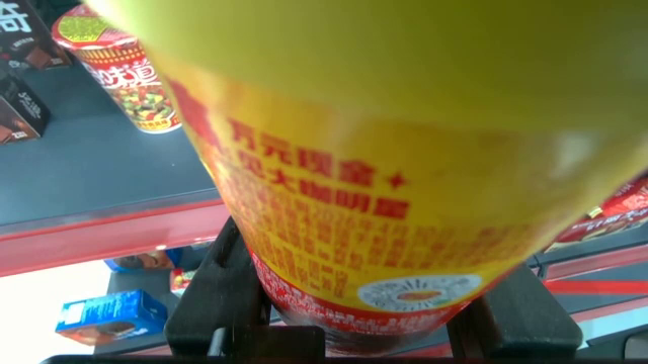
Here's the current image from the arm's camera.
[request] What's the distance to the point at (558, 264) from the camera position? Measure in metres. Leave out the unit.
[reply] 0.676
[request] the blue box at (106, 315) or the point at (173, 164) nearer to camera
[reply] point at (173, 164)
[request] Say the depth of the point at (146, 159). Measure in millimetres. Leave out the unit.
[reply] 317
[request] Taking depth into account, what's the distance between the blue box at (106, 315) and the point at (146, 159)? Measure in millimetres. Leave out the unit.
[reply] 367
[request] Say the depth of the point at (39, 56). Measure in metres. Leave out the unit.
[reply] 0.396
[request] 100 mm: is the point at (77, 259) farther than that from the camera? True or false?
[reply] True.
